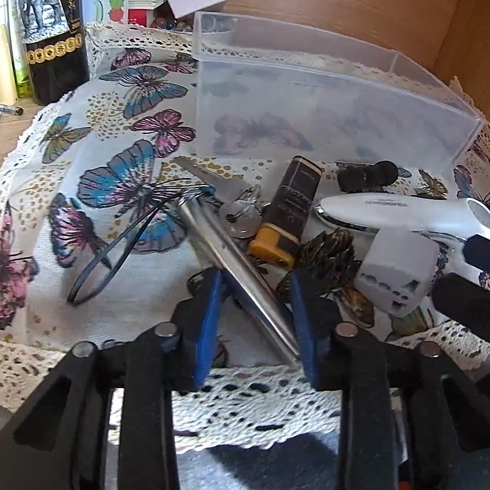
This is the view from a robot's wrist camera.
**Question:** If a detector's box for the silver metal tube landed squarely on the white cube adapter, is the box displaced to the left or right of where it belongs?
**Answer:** Right

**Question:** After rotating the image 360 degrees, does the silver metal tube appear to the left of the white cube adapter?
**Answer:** Yes

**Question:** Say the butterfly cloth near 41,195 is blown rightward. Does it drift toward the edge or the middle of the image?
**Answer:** The middle

